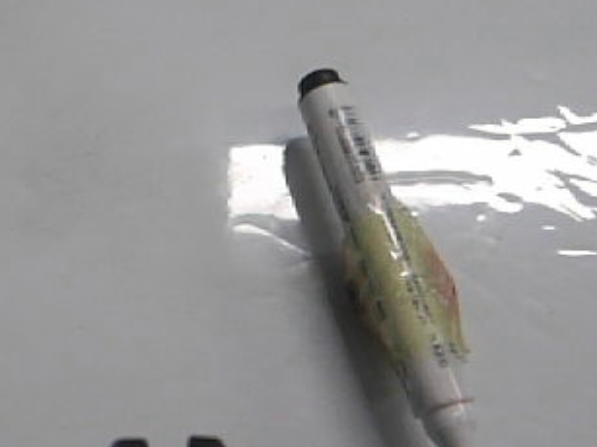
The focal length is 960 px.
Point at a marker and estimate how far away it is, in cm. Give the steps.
Pixel: (401, 282)
Edge pixels: (361, 309), (445, 264)
Size in pixels = √((445 − 361)² + (309 − 264)²) = 95 px
True size ≈ 2.6 cm
Distance from the camera = focal length × true size ÷ size in pixels = 960 × 2.6 ÷ 95 = 26.3 cm
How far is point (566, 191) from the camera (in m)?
0.298
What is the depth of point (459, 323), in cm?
26.8
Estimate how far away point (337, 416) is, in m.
0.268
